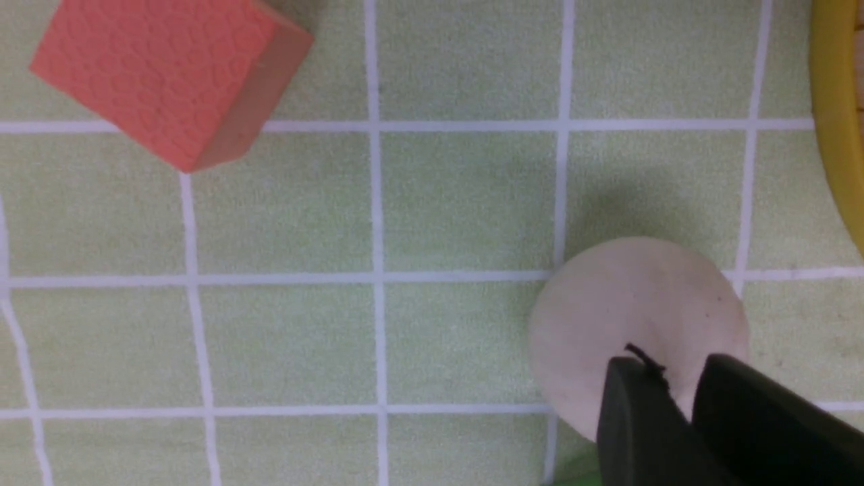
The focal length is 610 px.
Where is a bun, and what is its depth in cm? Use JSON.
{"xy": [635, 303], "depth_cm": 12.9}
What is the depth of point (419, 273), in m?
0.160
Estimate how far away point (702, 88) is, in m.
0.151
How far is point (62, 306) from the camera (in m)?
0.159
